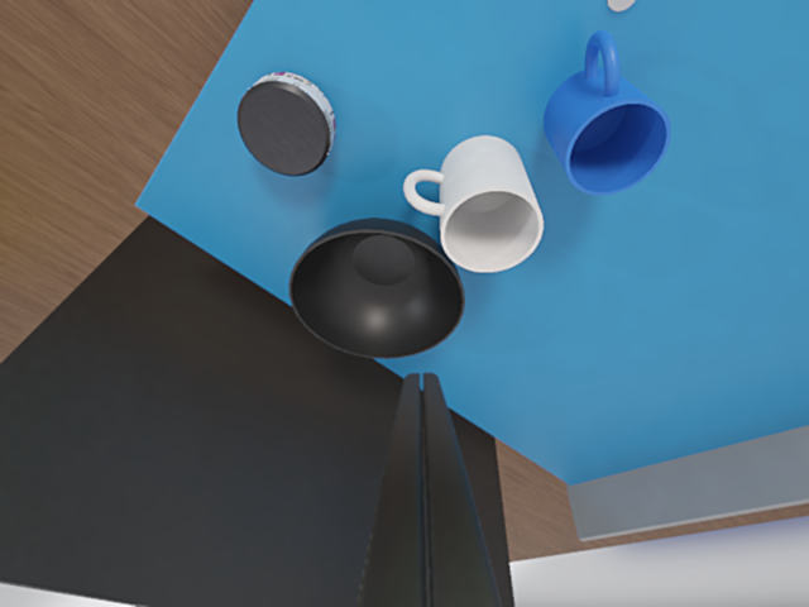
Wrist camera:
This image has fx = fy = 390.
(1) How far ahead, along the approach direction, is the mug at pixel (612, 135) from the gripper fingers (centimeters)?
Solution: roughly 31.0 centimeters
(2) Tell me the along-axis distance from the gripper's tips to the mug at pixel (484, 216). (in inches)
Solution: roughly 12.6 inches
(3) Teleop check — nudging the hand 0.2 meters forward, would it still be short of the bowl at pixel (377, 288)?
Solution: yep
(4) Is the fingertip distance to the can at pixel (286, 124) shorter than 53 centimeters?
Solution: yep
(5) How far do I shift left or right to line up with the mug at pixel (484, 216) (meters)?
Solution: 0.079 meters right
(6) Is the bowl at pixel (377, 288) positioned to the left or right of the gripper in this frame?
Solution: left
